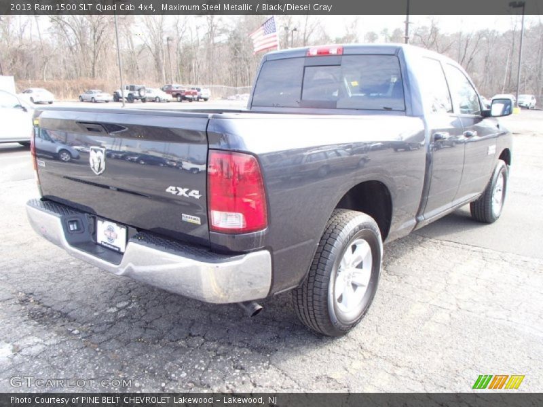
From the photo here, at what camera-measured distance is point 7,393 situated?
218 cm

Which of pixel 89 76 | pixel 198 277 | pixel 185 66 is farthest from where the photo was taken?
pixel 185 66

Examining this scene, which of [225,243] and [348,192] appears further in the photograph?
[348,192]

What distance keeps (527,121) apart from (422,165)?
27.7 m

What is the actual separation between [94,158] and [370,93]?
7.54ft

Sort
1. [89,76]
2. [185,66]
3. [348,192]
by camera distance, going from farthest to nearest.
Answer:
[185,66] → [89,76] → [348,192]

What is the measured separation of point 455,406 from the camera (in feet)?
6.95

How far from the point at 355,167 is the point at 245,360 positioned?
1343 millimetres

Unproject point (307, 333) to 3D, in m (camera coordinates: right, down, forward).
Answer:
(0.24, 0.87, 2.77)

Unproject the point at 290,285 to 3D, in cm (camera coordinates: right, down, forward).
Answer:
(11, 46, 230)

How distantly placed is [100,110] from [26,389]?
1595 mm

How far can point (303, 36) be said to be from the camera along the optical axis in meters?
71.2

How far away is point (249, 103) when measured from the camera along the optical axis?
4625 millimetres

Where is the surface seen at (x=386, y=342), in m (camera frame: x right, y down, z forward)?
(0.74, 0.89, 2.66)

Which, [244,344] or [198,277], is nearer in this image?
[198,277]

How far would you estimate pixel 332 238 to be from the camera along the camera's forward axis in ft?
8.08

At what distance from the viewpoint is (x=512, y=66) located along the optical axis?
73.1 meters

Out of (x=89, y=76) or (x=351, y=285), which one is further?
(x=89, y=76)

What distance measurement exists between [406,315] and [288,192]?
4.95 feet

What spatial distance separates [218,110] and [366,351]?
2.42 metres

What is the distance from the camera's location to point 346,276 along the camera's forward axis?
273 cm

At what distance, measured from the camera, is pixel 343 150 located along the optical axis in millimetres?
2447

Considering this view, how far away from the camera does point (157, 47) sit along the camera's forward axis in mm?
71750
